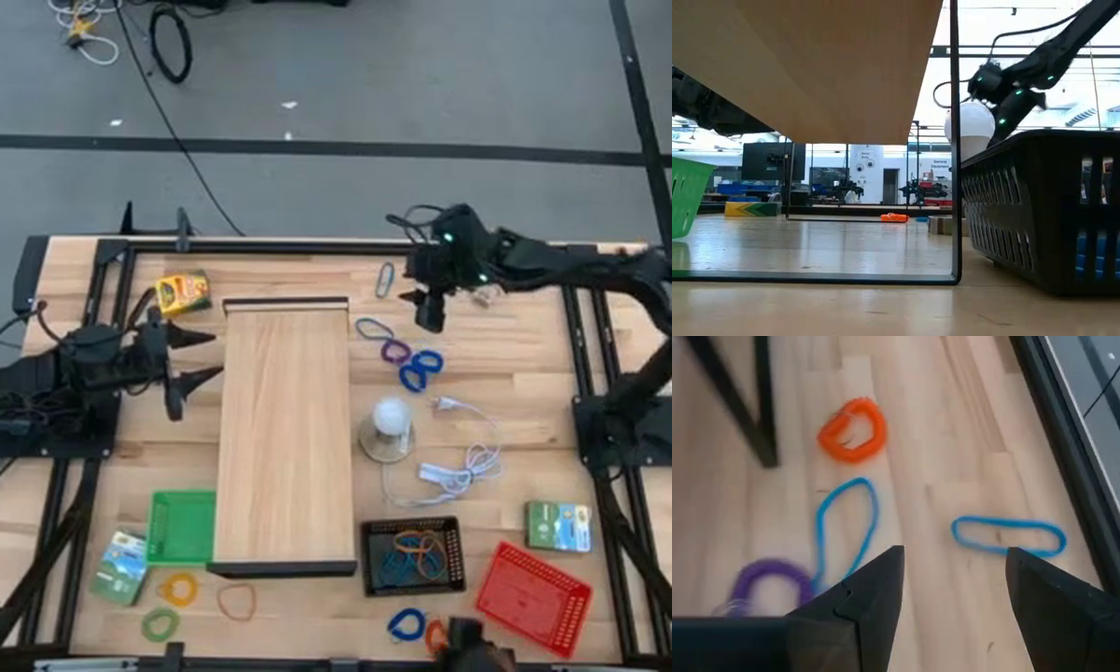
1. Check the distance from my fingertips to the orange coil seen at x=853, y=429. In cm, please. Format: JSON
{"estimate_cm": 15.4}
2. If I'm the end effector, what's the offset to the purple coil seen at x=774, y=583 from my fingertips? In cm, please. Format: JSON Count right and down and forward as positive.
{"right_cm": -10.5, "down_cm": 5.1, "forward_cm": 5.5}
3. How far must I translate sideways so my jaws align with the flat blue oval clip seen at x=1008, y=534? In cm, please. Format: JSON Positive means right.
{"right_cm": 4.2}
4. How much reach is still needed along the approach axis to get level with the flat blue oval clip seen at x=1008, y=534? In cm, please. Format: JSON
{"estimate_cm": 9.6}
